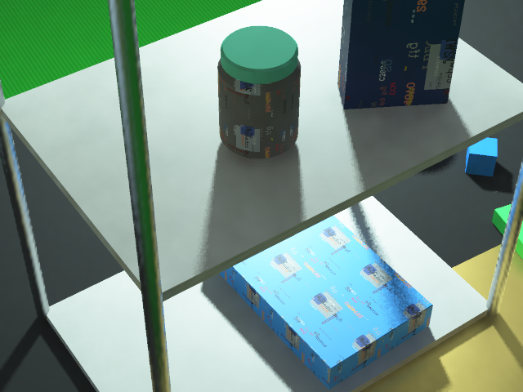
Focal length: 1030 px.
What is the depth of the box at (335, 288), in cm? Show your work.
True size ≈ 14.6 cm
Edges: (281, 339), (374, 252)
Size in pixels = √((374 − 281)² + (339 − 252)²) = 127 px
Depth = focal length × true size / size in pixels = 1030 × 14.6 / 127 = 118.4 cm
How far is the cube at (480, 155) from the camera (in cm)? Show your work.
True size ≈ 3.6 cm
Edges: (467, 154), (496, 157)
Size in pixels = √((496 − 467)² + (157 − 154)²) = 29 px
Depth = focal length × true size / size in pixels = 1030 × 3.6 / 29 = 127.9 cm
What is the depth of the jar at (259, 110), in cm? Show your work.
True size ≈ 11.0 cm
Edges: (259, 25), (259, 158)
Size in pixels = 158 − 25 = 133 px
Depth = focal length × true size / size in pixels = 1030 × 11.0 / 133 = 85.2 cm
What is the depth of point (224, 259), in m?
0.791
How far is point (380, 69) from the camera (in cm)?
89.2
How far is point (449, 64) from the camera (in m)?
0.895
